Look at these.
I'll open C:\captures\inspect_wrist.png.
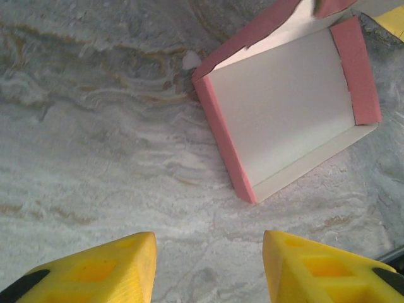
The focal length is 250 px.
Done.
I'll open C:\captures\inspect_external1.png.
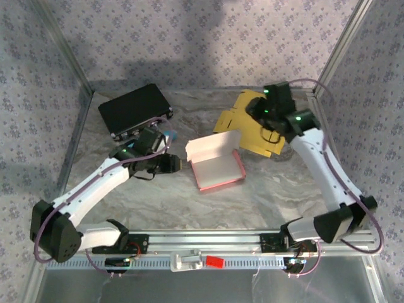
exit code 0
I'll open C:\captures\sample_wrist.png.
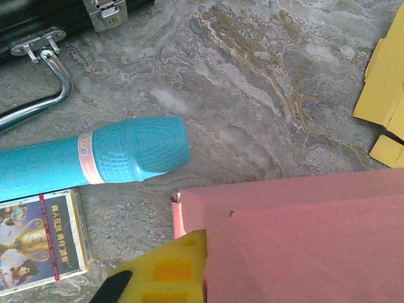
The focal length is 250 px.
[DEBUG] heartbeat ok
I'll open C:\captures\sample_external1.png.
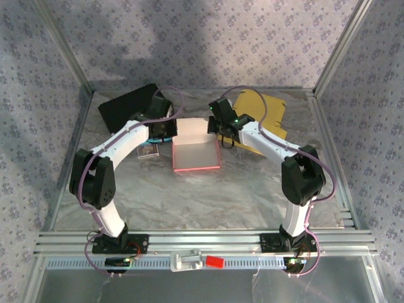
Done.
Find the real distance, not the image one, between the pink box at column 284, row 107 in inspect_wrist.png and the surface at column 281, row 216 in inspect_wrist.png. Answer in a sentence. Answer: In the real scene, the pink box at column 284, row 107 in inspect_wrist.png and the surface at column 281, row 216 in inspect_wrist.png are separated by 12.4 cm, point to point.
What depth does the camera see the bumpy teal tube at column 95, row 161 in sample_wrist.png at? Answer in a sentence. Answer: By my estimate, the bumpy teal tube at column 95, row 161 in sample_wrist.png is 15.6 cm from the camera.
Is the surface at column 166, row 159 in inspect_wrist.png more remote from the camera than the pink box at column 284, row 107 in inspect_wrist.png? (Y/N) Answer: N.
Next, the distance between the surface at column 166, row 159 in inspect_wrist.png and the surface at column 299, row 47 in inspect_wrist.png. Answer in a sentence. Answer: The direct distance between the surface at column 166, row 159 in inspect_wrist.png and the surface at column 299, row 47 in inspect_wrist.png works out to 19.6 cm.
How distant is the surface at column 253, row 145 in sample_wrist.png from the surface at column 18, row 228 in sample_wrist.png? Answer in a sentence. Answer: The surface at column 18, row 228 in sample_wrist.png and the surface at column 253, row 145 in sample_wrist.png sit about 18.8 cm from each other.
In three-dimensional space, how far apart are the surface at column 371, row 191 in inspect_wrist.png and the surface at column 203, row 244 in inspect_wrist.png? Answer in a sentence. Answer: The segment joining the surface at column 371, row 191 in inspect_wrist.png and the surface at column 203, row 244 in inspect_wrist.png has a length of 26.3 cm.
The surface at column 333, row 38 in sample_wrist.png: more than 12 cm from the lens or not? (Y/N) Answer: Y.
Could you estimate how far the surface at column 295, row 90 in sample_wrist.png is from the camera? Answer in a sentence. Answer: The surface at column 295, row 90 in sample_wrist.png appears at a camera distance of 23.4 cm.
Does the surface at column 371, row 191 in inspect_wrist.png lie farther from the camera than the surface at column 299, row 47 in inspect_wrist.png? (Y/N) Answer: Y.
